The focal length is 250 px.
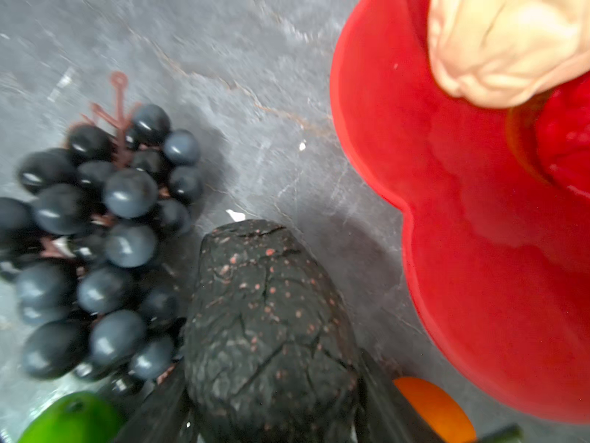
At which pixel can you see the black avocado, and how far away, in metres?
(266, 306), 0.068 metres

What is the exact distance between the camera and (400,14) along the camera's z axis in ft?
0.352

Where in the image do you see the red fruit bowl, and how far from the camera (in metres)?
(483, 229), 0.138 metres

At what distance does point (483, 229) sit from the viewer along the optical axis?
0.454ft

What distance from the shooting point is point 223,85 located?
0.150 metres

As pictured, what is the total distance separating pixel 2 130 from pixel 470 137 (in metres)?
0.292

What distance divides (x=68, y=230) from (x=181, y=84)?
10.5cm

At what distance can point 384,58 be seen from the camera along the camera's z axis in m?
0.108

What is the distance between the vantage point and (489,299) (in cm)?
10.9

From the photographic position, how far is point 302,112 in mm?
147

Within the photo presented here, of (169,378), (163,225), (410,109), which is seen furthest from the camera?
(410,109)

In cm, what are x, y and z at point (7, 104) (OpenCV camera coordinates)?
(-19.6, -7.5, 15.1)

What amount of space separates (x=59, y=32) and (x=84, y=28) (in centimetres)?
1.9

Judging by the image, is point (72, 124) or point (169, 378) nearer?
point (169, 378)

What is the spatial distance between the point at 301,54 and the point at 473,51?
8.8 centimetres

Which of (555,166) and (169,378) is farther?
(555,166)

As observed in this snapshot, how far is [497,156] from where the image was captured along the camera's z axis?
0.141 metres

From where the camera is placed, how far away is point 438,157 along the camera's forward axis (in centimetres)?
14.1

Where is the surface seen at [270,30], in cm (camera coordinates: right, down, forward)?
(-1.6, -11.1, 15.2)
